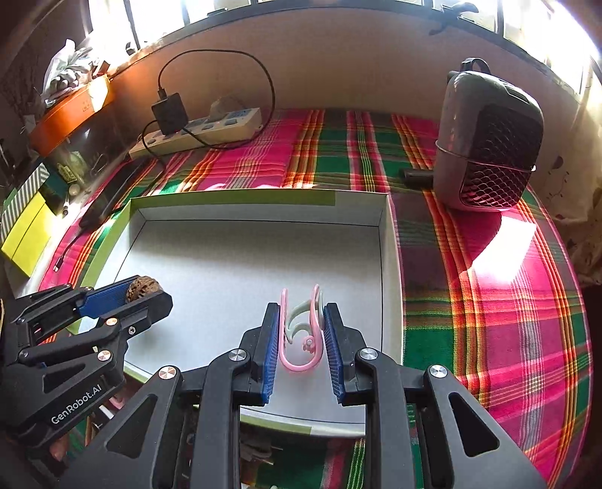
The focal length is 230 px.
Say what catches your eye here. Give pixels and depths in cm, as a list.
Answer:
- pink clip (301,331): 12.0 cm

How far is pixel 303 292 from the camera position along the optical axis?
0.15m

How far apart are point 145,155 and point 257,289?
352 millimetres

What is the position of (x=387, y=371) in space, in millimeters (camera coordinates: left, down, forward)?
(-29, 40, 66)

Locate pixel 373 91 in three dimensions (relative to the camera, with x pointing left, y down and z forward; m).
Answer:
(-0.124, -0.270, 0.304)

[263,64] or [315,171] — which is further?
[263,64]

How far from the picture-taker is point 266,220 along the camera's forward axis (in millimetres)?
188

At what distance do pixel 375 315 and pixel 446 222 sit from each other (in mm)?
115

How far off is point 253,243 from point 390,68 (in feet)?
1.15

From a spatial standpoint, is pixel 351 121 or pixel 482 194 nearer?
pixel 482 194

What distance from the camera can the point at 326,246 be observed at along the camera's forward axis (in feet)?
0.56

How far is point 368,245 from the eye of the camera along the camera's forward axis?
166mm

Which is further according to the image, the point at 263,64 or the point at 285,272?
the point at 263,64

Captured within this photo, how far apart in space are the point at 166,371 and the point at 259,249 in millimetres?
121

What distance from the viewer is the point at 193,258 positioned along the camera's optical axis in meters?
0.18

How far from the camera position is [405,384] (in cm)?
6.4

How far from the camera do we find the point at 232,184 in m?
0.23

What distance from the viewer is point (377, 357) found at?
0.07 m
